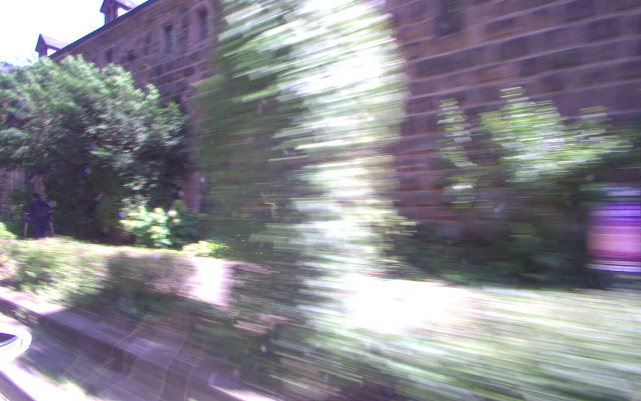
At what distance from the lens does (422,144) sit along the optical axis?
7.65 metres

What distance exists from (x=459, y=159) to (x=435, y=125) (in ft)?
6.18

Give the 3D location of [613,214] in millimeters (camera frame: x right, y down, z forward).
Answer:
(3778, 92, 4236)

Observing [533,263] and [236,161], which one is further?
[533,263]

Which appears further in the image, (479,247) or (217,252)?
(217,252)

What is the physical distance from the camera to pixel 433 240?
7159mm

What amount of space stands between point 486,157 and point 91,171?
13.7 meters

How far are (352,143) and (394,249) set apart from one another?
15.9ft

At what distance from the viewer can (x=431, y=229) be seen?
7607 mm

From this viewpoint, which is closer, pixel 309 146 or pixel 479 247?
pixel 309 146

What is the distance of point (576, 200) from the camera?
5027 mm

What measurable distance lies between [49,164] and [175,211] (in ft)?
15.1

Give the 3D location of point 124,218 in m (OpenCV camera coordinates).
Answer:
(-6.28, 0.35, 10.48)

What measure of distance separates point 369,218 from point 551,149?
14.0 ft

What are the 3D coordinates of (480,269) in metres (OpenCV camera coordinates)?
(3.03, 1.15, 6.23)

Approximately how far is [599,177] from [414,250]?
9.68 ft

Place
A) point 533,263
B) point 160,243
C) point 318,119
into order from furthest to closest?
point 160,243
point 533,263
point 318,119

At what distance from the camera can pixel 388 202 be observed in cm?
814

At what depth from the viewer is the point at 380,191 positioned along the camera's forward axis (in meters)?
2.35

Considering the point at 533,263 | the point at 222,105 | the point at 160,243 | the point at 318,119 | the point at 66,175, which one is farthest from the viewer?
the point at 66,175

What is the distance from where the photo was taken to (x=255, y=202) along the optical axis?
2.09 meters

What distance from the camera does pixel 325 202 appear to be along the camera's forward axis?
6.18ft

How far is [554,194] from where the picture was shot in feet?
17.0
